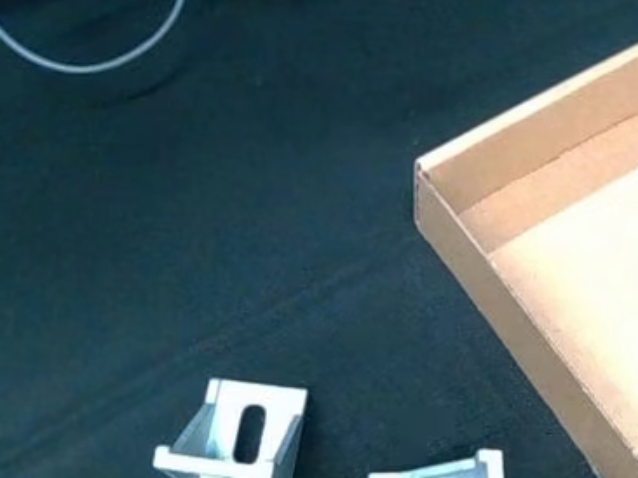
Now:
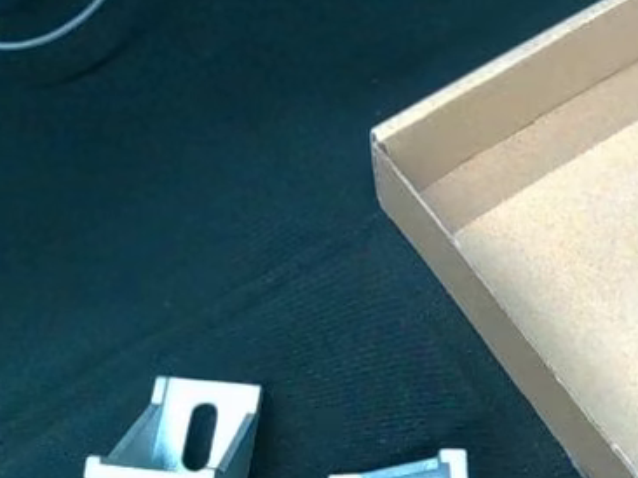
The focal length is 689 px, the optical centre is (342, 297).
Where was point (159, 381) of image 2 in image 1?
[212, 382]
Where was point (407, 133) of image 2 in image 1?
[448, 164]
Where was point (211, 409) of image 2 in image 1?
[260, 409]
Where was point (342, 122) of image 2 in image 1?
[381, 149]
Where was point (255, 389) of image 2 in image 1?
[301, 393]
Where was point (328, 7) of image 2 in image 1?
[370, 43]
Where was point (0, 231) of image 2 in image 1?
[62, 238]
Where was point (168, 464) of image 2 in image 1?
[221, 458]
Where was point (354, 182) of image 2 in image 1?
[393, 205]
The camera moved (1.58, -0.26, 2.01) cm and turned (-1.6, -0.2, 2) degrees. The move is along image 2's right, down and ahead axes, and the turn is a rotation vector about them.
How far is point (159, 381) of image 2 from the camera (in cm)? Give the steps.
In image 1: (212, 382)
Lens distortion: small
Corrected for the turn = (212, 382) rotated by (1.6, 0.2, -2) degrees = (218, 367)
Shift in x = 218 - 159 = 59 px
Pixels from centre = 218 - 342 = -124 px
Depth = (focal length · move right - pixels from centre · move ahead) / shift = (689 · 1.58 - (-124) · 2.01) / 59 = (1088.62 - (-249.24)) / 59 = 1337.86 / 59 = 22.7 cm
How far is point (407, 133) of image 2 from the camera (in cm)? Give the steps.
In image 1: (448, 164)
Lens distortion: small
Corrected for the turn = (448, 164) rotated by (1.6, 0.2, -2) degrees = (446, 140)
Shift in x = 446 - 407 = 39 px
Pixels from centre = 446 - 342 = 104 px
Depth = (focal length · move right - pixels from centre · move ahead) / shift = (689 · 1.58 - 104 · 2.01) / 39 = (1088.62 - 209.04) / 39 = 879.58 / 39 = 22.6 cm
